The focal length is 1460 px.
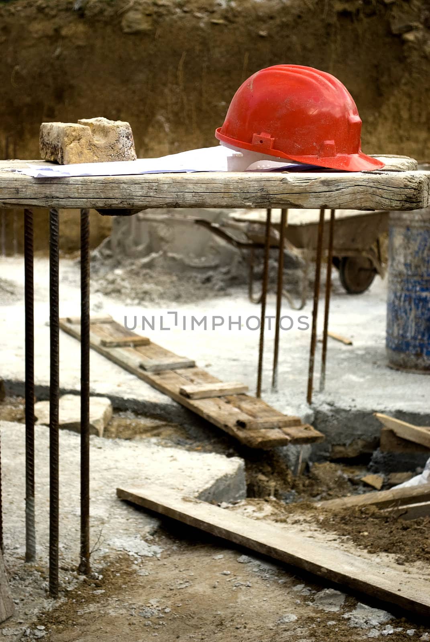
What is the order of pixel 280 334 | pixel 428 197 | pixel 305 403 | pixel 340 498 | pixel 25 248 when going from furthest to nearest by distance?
pixel 280 334 → pixel 305 403 → pixel 340 498 → pixel 25 248 → pixel 428 197

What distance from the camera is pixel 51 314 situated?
18.1 ft

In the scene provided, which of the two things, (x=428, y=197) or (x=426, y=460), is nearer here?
(x=428, y=197)

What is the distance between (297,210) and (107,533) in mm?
10276

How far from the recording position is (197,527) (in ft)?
22.1

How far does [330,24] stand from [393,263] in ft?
39.6

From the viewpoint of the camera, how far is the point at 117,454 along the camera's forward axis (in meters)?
8.66

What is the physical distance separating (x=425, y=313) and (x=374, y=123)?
12223 millimetres

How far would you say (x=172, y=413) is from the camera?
10.4 meters

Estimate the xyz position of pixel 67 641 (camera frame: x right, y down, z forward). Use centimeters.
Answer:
(-54, 117, 530)

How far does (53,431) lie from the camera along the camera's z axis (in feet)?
18.7

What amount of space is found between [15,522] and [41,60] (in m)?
18.4

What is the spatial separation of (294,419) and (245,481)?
1105 millimetres

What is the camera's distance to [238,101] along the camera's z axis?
14.1 ft

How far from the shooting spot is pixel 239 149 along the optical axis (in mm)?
4402

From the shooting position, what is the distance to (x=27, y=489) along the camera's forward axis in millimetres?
6105

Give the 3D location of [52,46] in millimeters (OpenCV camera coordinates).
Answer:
(-2709, -4583, 24312)

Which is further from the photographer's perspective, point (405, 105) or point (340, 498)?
point (405, 105)

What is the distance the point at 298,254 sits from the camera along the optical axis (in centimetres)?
1786

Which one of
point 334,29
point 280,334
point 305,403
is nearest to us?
point 305,403

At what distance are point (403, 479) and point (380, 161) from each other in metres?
5.00

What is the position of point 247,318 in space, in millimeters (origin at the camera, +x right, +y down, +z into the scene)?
(361, -24, 15953)

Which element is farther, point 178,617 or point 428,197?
point 178,617
